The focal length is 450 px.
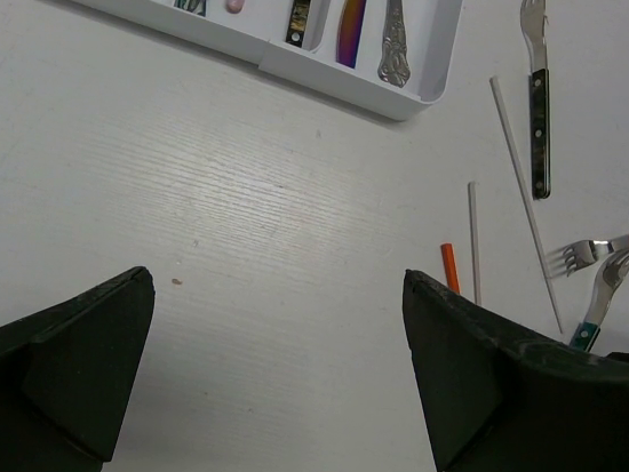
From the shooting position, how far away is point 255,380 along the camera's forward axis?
32.0 cm

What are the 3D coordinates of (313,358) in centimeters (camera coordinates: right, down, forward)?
(-0.1, 9.0, 33.4)

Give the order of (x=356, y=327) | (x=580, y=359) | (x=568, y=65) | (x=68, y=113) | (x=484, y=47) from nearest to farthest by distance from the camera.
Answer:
1. (x=580, y=359)
2. (x=68, y=113)
3. (x=356, y=327)
4. (x=484, y=47)
5. (x=568, y=65)

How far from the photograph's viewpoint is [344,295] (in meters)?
0.344

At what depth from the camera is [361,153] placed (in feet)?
1.171

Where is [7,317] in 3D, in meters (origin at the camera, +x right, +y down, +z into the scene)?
(-0.195, 0.052, 0.274)

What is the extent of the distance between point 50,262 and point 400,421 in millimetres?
278

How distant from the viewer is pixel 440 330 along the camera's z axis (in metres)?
0.112

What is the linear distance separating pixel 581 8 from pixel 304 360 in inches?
16.64

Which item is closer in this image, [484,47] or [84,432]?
[84,432]

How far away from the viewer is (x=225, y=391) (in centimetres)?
31.3

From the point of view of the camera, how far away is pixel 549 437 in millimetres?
66

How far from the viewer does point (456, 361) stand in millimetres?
101

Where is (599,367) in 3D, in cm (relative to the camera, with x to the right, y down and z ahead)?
(4.4, 2.0, 7.2)

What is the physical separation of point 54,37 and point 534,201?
0.403 m

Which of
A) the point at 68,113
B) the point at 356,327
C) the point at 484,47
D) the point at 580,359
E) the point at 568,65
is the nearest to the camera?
the point at 580,359

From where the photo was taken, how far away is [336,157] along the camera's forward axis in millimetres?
350

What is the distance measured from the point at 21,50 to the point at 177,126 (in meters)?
0.112

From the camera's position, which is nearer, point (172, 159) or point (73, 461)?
point (73, 461)

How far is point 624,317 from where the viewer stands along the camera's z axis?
42.8cm

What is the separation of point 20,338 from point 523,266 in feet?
1.289

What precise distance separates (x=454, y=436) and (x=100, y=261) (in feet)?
0.854

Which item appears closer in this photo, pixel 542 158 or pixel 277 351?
pixel 277 351
